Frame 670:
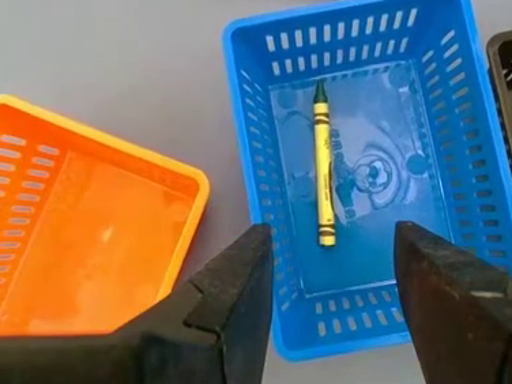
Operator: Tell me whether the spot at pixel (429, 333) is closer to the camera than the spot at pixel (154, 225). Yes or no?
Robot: Yes.
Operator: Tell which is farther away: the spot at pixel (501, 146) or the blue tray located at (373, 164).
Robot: The blue tray located at (373, 164).
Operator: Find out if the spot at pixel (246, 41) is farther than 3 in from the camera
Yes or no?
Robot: Yes.
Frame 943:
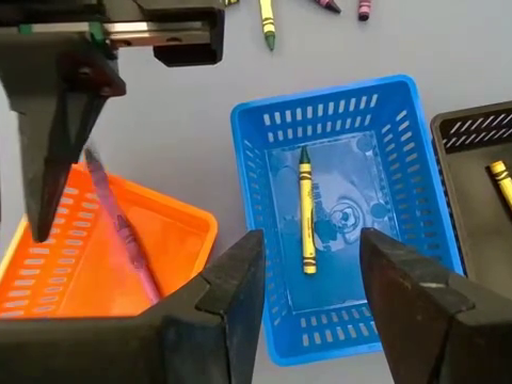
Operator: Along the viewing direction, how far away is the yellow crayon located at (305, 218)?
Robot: Approx. 9.6 in.
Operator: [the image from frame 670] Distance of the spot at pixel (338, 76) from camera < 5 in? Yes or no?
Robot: No.
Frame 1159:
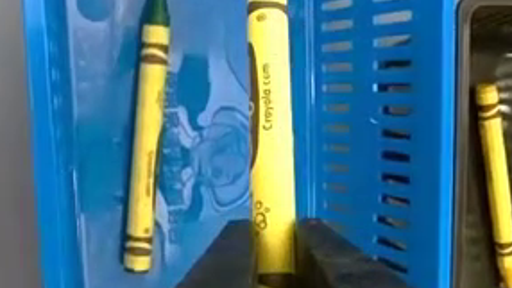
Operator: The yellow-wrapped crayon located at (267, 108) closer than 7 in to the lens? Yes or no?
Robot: Yes.
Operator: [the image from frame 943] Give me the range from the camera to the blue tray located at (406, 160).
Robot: Approx. 8.7 in.
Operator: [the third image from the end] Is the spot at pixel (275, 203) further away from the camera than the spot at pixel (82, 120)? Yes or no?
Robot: No.
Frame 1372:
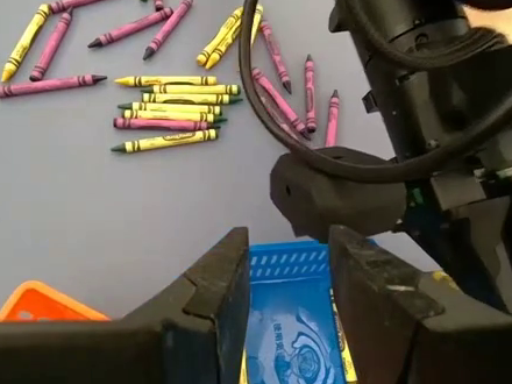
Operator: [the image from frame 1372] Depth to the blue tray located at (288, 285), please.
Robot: Approx. 11.7 in.
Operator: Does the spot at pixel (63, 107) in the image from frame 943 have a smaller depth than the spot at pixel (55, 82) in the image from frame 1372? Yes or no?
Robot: Yes.
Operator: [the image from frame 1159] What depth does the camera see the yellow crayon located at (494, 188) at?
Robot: Approx. 9.7 in.
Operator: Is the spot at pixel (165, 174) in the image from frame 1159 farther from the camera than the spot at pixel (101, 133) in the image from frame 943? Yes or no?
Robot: No.
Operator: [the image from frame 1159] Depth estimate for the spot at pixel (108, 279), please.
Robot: Approx. 7.3 in.
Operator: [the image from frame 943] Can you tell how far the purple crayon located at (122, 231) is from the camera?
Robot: Approx. 10.2 in.
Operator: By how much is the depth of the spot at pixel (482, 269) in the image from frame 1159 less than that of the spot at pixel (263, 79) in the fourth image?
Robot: 4.4 in.
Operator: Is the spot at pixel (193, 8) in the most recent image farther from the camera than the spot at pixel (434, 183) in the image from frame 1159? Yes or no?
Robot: Yes.
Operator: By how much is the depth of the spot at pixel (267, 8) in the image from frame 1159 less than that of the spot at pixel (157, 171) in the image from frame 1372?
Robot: 8.0 in.
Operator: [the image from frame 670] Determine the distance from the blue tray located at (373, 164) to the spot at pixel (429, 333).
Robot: Approx. 6.7 in.
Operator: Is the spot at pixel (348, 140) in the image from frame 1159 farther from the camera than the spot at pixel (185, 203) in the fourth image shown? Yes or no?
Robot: No.
